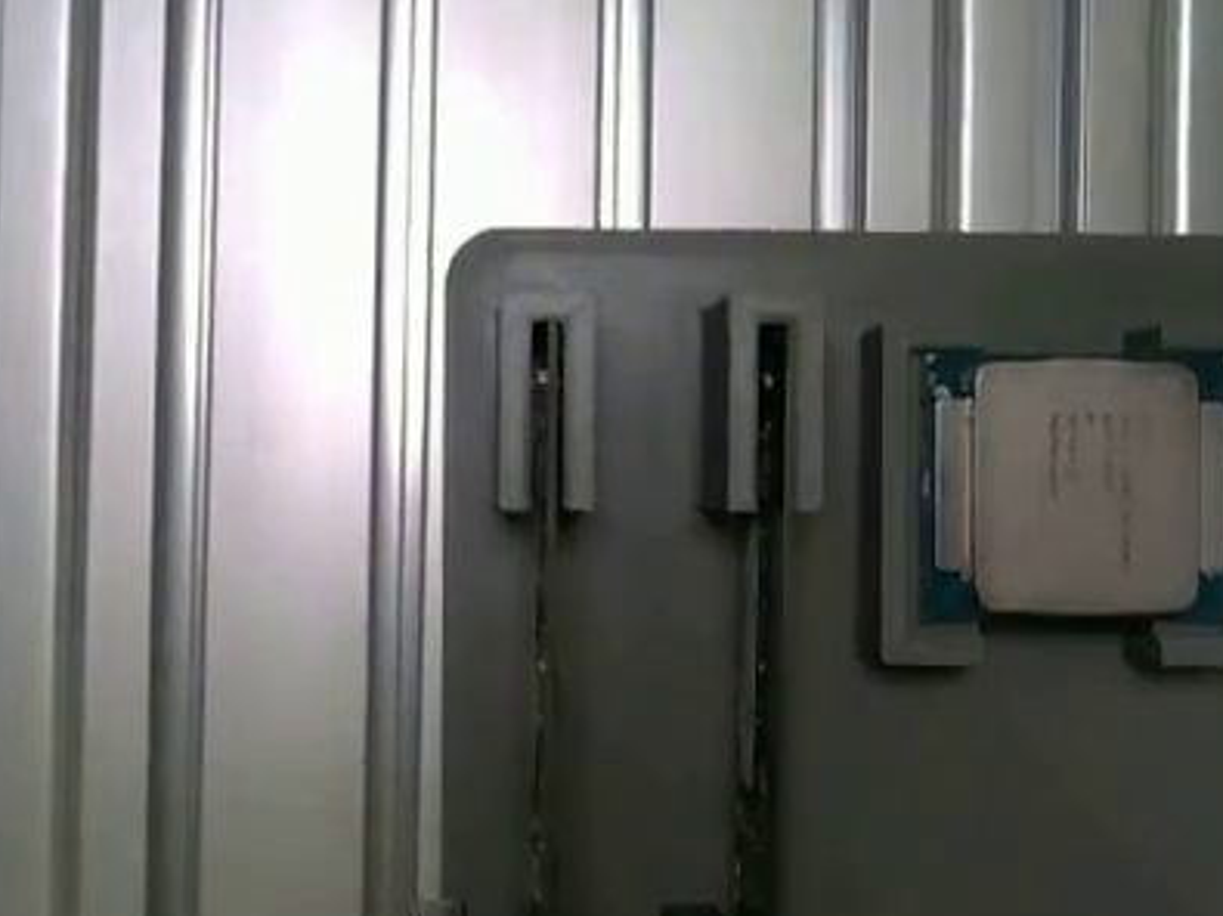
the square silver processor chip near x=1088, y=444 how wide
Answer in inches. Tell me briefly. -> The square silver processor chip near x=1088, y=444: about 1.5 in.
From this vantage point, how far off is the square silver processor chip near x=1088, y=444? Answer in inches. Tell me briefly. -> Approximately 7.9 in.
